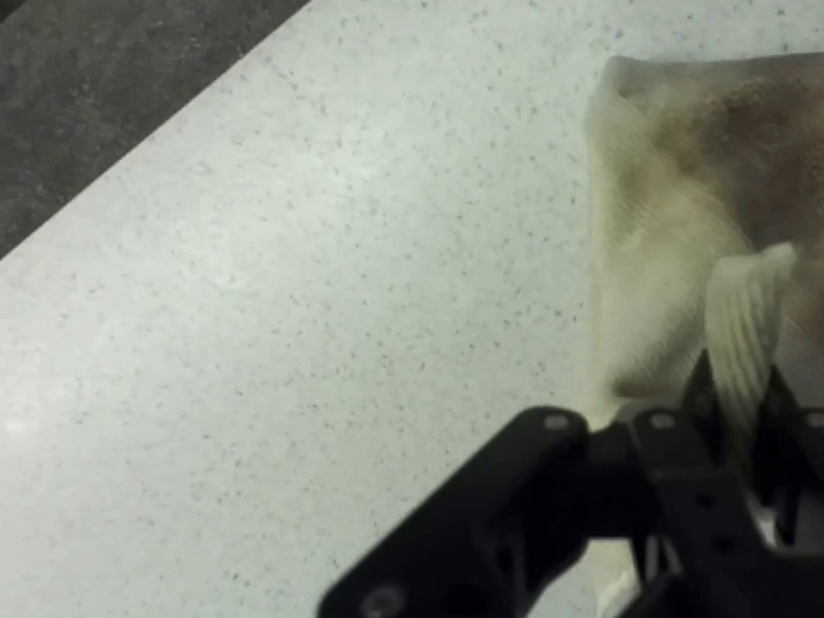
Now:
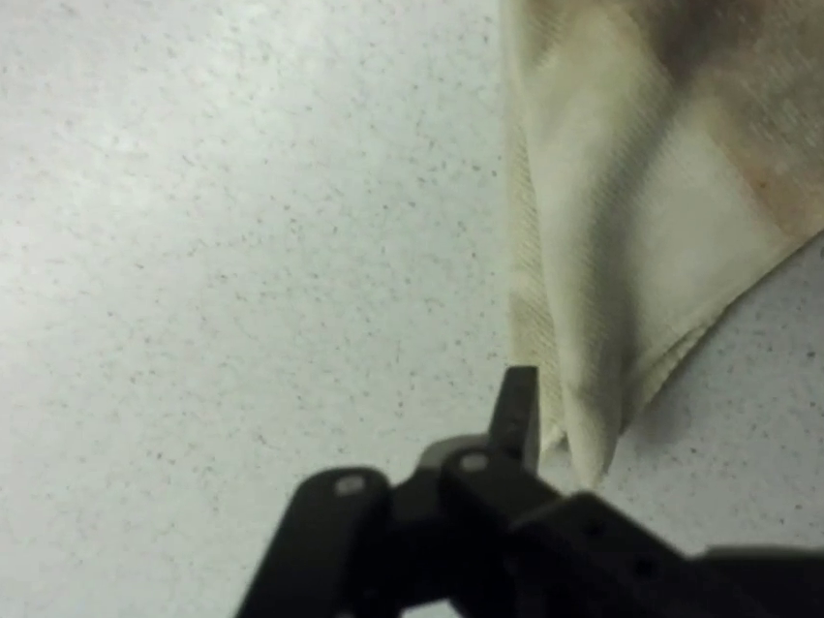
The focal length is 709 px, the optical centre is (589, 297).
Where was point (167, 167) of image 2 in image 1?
[275, 304]
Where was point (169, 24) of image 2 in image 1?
[292, 182]
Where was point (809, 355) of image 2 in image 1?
out of view
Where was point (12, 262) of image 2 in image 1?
[123, 386]
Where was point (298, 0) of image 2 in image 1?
[407, 164]
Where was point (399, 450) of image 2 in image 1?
hidden
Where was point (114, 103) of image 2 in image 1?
[235, 247]
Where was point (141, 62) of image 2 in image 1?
[263, 213]
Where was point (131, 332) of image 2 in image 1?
[223, 454]
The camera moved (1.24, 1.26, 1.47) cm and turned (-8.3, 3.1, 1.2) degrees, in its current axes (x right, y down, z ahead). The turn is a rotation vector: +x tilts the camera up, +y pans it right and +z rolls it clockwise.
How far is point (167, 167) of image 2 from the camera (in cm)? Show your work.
In image 1: (275, 304)
Lens distortion: small
With the camera's turn undone = (275, 304) rotated by (8.3, -3.1, -1.2) degrees = (224, 207)
Shift in x = 224 - 167 = 57 px
Pixels from centre = 224 - 589 = -365 px
Depth = (focal length × move right - pixels from centre × move ahead) / shift = (709 × 1.24 - (-365) × 1.47) / 57 = (879.16 - (-536.55)) / 57 = 1415.71 / 57 = 24.8 cm
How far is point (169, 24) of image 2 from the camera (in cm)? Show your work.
In image 1: (292, 182)
Lens distortion: small
With the camera's turn undone = (292, 182) rotated by (8.3, -3.1, -1.2) degrees = (231, 76)
Shift in x = 231 - 169 = 62 px
Pixels from centre = 231 - 589 = -358 px
Depth = (focal length × move right - pixels from centre × move ahead) / shift = (709 × 1.24 - (-358) × 1.47) / 62 = (879.16 - (-526.26)) / 62 = 1405.42 / 62 = 22.7 cm
